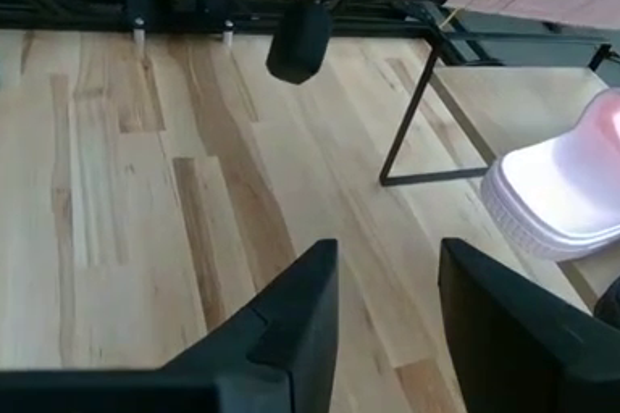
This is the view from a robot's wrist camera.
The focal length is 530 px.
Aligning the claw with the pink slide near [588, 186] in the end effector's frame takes 149 mm right and 75 mm down.
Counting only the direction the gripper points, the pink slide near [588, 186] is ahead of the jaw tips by 225 mm.
